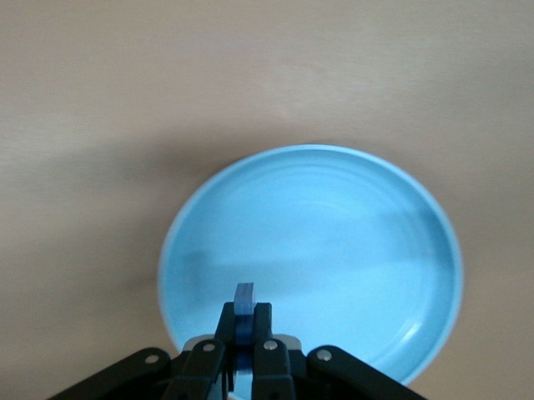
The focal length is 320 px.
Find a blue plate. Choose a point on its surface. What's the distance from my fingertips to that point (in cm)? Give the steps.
Where the fingertips would meet: pixel (247, 318), depth ≈ 16.4 cm
Blue plate: pixel (342, 242), depth ≈ 22.5 cm
Forward = object depth - fingertip depth = 22.5 - 16.4 = 6.1 cm
Right of the fingertips ≈ 6.2 cm
Down from the fingertips ≈ -3.1 cm
Straight-line distance = √(forward² + right² + down²) = √(6.1² + 6.2² + (-3.1)²) = 9.2 cm
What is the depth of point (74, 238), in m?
0.23
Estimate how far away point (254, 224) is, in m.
0.22
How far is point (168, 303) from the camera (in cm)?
21.8
